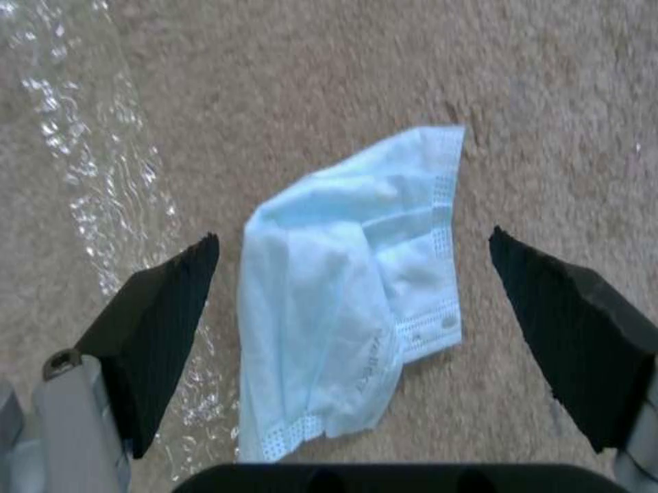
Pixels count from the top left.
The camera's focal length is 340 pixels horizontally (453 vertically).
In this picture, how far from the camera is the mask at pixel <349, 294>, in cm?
14.5 cm
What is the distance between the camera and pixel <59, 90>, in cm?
14.7 cm
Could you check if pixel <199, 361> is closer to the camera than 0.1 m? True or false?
false
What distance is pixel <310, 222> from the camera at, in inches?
5.9 in
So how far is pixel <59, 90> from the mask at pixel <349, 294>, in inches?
5.7 in
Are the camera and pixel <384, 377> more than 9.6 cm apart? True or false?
true
